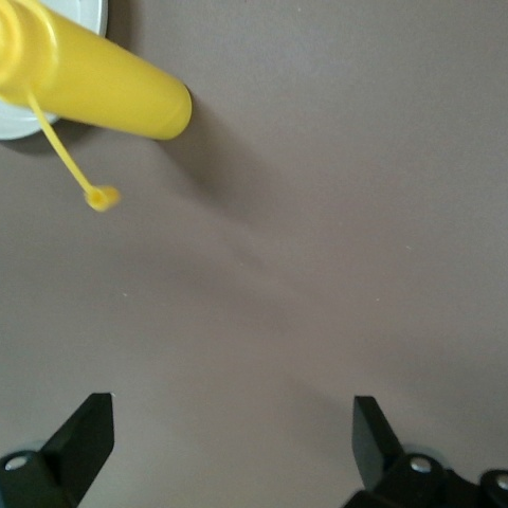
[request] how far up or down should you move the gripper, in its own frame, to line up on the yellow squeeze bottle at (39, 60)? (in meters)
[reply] Up 0.140 m
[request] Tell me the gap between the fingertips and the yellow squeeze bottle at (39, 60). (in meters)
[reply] Around 0.165 m
